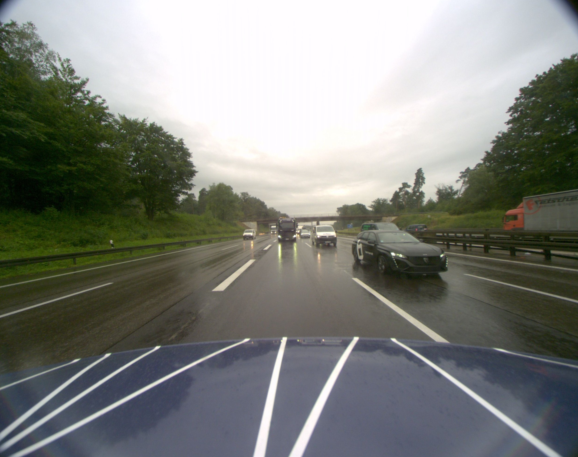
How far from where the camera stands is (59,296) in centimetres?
589

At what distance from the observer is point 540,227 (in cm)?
1965

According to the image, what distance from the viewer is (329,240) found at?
63.9 feet

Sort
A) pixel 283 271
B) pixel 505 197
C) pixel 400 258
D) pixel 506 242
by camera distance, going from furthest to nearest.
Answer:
pixel 505 197 > pixel 506 242 > pixel 283 271 > pixel 400 258

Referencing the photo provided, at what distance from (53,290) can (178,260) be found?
20.5 feet

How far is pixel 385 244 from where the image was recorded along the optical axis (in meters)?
8.74

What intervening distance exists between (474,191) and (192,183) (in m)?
66.7

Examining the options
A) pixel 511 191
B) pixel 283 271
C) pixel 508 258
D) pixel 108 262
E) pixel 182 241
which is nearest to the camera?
pixel 283 271

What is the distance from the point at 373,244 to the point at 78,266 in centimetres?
1573

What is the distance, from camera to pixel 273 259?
11.8 meters

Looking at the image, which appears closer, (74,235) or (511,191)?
(74,235)

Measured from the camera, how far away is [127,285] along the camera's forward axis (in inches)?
270

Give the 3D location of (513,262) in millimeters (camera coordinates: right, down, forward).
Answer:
(9487, 1452, 9112)

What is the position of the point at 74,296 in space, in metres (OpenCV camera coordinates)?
(-6.13, 1.93, 5.88)

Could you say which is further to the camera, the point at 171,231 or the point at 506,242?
the point at 171,231

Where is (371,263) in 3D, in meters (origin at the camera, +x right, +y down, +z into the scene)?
(3.07, 1.30, 7.97)

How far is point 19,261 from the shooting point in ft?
33.8

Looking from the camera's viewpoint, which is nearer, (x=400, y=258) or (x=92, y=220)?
(x=400, y=258)

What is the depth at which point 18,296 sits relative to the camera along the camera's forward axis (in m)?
6.03

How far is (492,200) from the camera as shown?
51142 mm

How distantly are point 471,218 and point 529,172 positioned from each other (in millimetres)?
10913

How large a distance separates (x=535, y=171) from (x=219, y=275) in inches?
2114

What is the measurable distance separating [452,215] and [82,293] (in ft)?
240
